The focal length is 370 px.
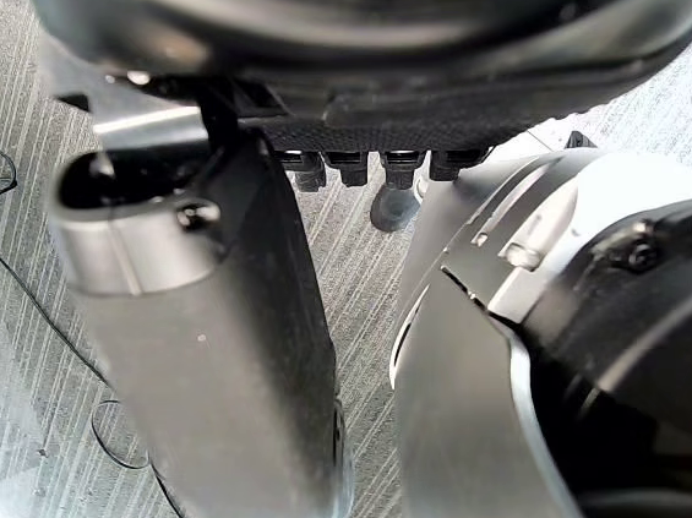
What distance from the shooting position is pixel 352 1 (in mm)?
39

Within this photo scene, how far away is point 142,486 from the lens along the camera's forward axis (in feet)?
2.895

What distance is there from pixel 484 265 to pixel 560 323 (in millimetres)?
22

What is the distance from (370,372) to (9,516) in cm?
106.5

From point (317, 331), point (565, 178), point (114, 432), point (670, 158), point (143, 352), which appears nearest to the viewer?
point (143, 352)

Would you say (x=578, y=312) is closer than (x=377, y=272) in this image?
Yes

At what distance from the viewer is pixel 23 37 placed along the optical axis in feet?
2.218

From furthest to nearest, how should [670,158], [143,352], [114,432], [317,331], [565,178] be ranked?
[114,432], [670,158], [565,178], [317,331], [143,352]

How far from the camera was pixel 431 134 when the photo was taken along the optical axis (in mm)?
78

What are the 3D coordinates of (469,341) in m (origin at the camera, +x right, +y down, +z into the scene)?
(0.021, 0.014, 0.063)

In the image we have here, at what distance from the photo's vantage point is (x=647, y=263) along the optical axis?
5.7 cm

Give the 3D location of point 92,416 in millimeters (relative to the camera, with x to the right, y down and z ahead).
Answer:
(-561, 351, 864)

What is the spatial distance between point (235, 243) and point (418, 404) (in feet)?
0.173

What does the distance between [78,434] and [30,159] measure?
0.605 metres

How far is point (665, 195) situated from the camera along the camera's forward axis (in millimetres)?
98

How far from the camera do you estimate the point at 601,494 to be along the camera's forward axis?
47 millimetres

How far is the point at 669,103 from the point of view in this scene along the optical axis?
51.2 centimetres

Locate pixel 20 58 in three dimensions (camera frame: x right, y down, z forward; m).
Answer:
(-0.582, -0.360, 0.687)

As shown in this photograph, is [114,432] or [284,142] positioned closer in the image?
[284,142]

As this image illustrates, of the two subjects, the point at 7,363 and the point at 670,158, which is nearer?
the point at 670,158

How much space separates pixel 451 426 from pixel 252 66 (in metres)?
0.059

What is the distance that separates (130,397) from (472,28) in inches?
2.34

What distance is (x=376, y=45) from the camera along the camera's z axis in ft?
0.139
